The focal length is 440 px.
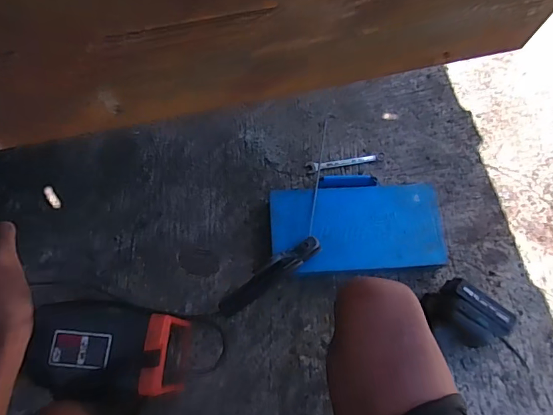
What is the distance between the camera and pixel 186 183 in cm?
84.4

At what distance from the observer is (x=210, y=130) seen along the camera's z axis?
87.6 cm

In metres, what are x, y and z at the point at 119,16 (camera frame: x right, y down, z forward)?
(-0.067, -0.081, 0.186)

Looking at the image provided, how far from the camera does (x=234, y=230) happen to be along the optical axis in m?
0.813

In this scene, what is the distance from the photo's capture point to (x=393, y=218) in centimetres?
77.6

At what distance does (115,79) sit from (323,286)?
0.612 m

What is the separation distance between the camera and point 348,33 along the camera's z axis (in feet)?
0.753

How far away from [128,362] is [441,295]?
53.8 cm

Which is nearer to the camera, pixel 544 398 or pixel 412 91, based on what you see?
pixel 544 398

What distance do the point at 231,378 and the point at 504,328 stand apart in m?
0.444

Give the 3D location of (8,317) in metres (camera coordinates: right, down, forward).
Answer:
(-0.231, 0.095, 0.377)

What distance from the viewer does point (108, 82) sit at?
0.223 meters

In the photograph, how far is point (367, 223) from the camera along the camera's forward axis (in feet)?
2.554

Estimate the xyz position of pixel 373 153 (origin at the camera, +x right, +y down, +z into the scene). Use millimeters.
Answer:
(190, -107, 857)

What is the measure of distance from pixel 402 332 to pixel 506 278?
397 millimetres

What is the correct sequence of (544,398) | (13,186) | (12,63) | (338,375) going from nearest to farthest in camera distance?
(12,63) < (338,375) < (544,398) < (13,186)

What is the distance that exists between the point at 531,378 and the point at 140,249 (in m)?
0.709

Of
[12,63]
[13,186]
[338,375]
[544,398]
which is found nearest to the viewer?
[12,63]

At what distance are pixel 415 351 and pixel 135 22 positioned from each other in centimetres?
42.7

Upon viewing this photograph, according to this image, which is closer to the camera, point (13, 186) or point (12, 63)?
point (12, 63)

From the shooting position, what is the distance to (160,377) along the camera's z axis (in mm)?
579

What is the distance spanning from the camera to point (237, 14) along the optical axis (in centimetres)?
19.7

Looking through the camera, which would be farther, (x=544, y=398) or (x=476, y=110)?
(x=476, y=110)
